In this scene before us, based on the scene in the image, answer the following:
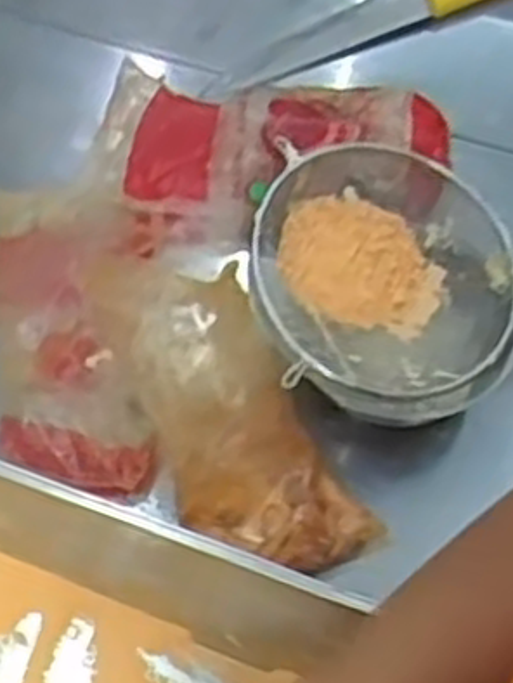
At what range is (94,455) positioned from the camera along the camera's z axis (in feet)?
2.980

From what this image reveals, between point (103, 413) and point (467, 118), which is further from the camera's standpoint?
point (467, 118)

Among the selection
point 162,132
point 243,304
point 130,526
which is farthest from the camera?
point 162,132

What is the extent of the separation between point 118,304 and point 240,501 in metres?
0.182

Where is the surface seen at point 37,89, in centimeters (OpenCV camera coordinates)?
(-21.8, -24.7, 114.3)

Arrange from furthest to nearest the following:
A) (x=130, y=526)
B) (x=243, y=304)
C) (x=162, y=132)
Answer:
(x=162, y=132) > (x=243, y=304) > (x=130, y=526)

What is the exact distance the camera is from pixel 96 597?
0.861 metres

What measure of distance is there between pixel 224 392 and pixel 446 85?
400 mm

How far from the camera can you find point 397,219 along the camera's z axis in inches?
37.83

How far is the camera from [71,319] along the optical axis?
3.142 feet

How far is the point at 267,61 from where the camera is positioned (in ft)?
3.768

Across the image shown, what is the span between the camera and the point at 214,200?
1.045 metres

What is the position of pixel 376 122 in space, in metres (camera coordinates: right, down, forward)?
(0.100, -0.185, 1.025)

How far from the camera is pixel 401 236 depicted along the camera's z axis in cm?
96.4

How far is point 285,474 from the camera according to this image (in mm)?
873

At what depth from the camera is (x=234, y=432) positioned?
2.882ft

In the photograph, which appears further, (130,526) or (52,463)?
(52,463)

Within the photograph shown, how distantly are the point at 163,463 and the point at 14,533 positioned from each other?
13.9cm

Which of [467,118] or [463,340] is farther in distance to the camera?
[467,118]

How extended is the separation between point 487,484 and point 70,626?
1.397 feet

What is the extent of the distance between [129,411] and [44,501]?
0.159 metres

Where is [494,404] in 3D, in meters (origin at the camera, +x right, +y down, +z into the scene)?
(0.210, 0.059, 1.042)

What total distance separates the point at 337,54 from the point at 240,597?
0.576m
